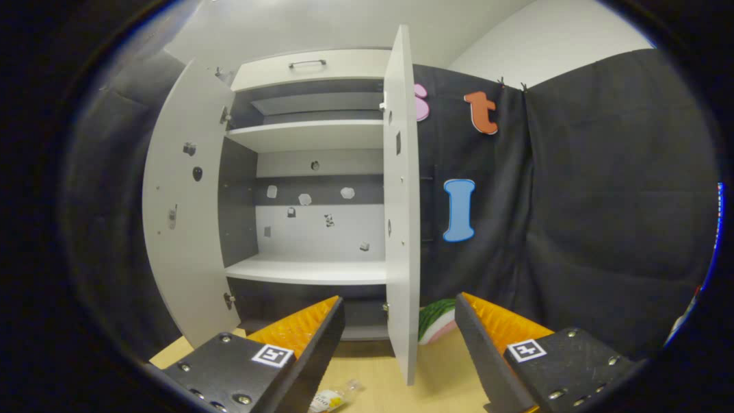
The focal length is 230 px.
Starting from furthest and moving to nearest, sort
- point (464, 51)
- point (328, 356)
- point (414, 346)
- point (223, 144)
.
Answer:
point (464, 51)
point (223, 144)
point (414, 346)
point (328, 356)

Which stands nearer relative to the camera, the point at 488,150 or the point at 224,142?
the point at 224,142

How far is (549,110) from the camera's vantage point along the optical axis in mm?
721

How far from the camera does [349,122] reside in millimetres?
548

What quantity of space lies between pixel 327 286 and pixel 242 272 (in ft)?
1.202

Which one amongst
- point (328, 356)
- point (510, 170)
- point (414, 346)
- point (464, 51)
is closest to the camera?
point (328, 356)

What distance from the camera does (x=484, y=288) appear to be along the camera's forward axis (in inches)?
34.75

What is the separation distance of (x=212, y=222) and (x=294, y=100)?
1.707ft

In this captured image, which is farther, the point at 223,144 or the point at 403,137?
the point at 223,144

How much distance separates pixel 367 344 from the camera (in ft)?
2.180

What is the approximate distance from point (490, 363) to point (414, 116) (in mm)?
308

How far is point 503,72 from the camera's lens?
1101 mm

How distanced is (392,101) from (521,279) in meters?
1.134

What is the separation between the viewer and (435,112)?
85.7cm

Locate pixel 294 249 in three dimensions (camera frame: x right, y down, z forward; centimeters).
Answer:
(-26.4, 17.3, 74.7)

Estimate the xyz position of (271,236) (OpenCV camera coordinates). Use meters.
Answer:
(-0.350, 0.122, 0.742)

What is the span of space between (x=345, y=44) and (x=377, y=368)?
1.191m

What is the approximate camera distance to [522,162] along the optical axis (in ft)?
2.830

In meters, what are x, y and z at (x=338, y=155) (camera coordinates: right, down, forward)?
(-0.102, -0.205, 0.755)

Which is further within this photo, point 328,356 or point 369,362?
point 369,362

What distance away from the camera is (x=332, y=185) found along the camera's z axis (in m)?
0.753

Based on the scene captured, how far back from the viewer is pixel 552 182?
758 mm

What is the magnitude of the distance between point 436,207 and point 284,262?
0.621 meters
